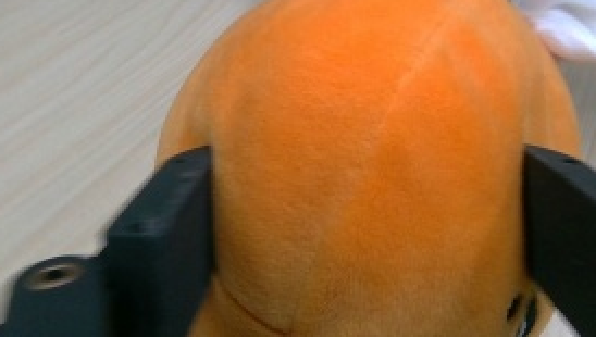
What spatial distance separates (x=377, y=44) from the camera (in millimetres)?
82

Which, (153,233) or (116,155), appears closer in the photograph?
(153,233)

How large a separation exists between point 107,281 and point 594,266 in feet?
0.23

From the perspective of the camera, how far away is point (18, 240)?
21.6 centimetres

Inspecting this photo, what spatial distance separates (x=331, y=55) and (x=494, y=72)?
0.03 metres

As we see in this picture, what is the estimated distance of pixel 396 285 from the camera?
0.08 meters

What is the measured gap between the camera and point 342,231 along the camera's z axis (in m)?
0.08

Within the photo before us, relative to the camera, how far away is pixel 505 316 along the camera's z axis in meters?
0.08

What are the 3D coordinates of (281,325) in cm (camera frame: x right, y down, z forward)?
(-0.3, 2.6, 8.1)

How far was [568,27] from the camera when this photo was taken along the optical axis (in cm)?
12.9

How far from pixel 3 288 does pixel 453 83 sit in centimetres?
20.0

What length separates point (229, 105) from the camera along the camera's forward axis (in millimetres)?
89

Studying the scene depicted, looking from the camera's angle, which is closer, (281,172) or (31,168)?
(281,172)

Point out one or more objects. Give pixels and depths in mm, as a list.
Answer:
- plush (377, 135): 77 mm

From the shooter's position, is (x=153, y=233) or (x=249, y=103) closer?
(x=153, y=233)

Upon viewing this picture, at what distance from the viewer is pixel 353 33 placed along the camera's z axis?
0.273ft

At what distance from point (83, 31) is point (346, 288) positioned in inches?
12.62

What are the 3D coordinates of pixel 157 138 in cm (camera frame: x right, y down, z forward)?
(-7.3, -1.6, 25.2)
